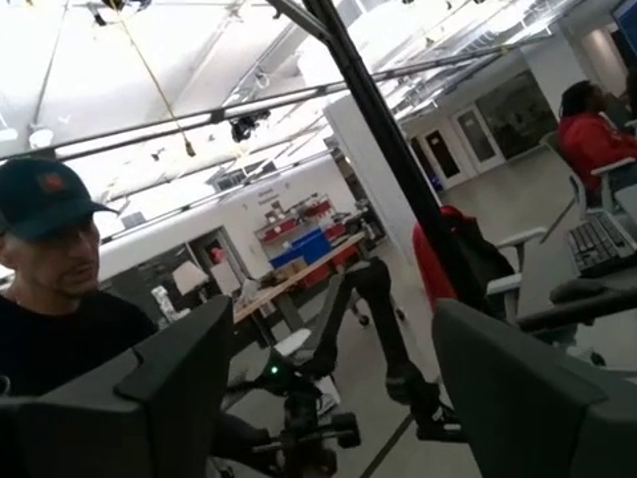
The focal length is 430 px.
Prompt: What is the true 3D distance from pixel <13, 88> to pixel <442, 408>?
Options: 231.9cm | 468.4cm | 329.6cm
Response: 329.6cm

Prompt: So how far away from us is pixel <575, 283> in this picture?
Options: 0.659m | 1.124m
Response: 1.124m

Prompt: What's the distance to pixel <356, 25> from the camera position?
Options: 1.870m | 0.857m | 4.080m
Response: 4.080m

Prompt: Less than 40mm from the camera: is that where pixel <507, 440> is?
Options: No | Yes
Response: No

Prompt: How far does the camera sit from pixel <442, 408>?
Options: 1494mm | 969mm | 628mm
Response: 969mm

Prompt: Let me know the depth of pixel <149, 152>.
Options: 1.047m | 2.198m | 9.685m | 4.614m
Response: 4.614m

